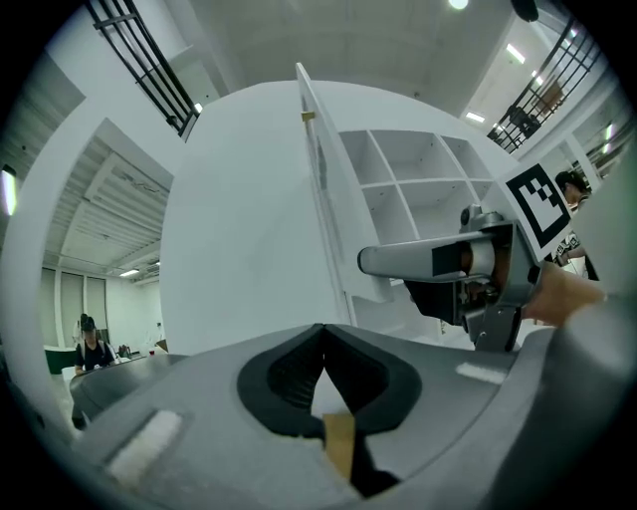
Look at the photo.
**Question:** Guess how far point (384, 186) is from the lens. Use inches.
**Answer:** Its depth is about 19.3 inches.

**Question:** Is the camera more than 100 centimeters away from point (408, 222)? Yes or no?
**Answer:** No

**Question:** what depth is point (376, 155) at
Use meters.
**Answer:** It's roughly 0.543 meters from the lens.

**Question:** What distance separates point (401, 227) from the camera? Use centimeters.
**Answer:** Its depth is about 51.3 centimeters.

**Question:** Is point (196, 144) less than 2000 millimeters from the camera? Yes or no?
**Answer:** Yes

